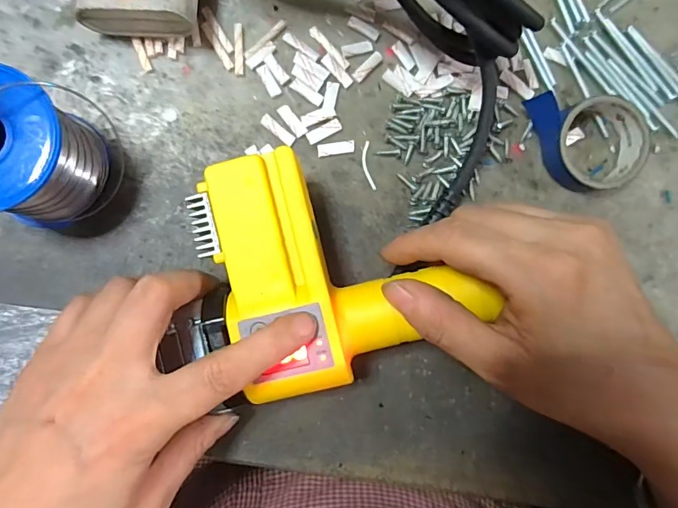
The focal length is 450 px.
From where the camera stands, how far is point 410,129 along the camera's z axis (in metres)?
0.266

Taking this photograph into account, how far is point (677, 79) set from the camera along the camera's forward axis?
28.7 centimetres

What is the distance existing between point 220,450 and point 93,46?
0.788ft

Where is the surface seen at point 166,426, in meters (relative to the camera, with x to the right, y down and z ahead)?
(-0.067, 0.067, 0.172)

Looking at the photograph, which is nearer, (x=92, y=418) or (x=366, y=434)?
(x=92, y=418)

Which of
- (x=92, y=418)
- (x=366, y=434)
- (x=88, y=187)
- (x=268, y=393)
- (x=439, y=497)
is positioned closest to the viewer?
(x=92, y=418)

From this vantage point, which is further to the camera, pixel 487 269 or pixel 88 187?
pixel 88 187

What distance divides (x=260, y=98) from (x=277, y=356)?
15.3cm

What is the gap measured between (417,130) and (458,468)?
19.4 cm

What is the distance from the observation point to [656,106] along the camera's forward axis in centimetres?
28.7

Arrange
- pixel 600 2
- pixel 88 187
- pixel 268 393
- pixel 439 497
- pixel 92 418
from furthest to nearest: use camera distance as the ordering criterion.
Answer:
pixel 439 497 → pixel 600 2 → pixel 88 187 → pixel 268 393 → pixel 92 418

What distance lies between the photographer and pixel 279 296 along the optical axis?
204 mm

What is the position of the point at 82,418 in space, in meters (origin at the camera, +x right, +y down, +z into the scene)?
(-0.098, 0.062, 0.166)

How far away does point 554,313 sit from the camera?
0.551 feet

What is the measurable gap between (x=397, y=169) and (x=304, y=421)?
0.505 feet

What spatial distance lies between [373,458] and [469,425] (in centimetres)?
5.8

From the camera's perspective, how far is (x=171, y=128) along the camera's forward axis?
0.825 feet

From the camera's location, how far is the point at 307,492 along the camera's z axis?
0.368 metres

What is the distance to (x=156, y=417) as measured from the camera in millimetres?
171

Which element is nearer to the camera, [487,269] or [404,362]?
[487,269]

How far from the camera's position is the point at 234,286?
0.669 ft

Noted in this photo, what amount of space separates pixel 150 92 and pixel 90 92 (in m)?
0.034

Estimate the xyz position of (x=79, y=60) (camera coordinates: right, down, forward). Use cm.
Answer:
(-14.9, -11.1, 24.6)
